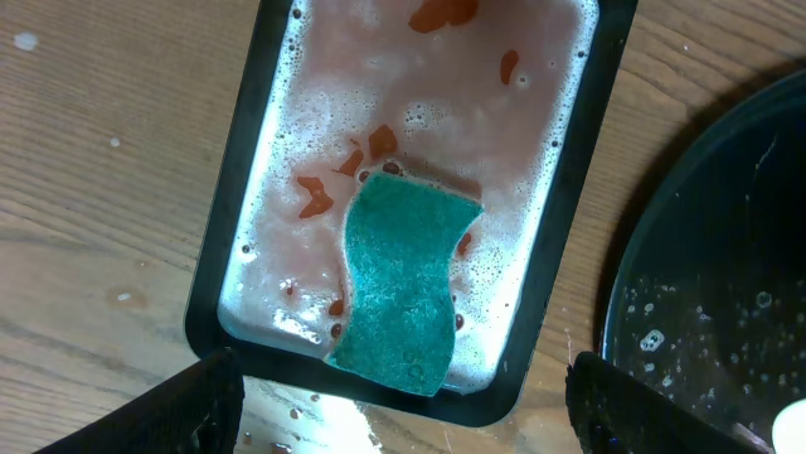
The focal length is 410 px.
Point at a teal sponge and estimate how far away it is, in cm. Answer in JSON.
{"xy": [403, 284], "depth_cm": 22.9}
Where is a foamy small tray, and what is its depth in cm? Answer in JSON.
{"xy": [558, 240], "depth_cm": 24.2}
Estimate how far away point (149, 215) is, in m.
0.25
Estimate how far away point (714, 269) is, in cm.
26.4
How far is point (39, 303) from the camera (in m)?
0.25
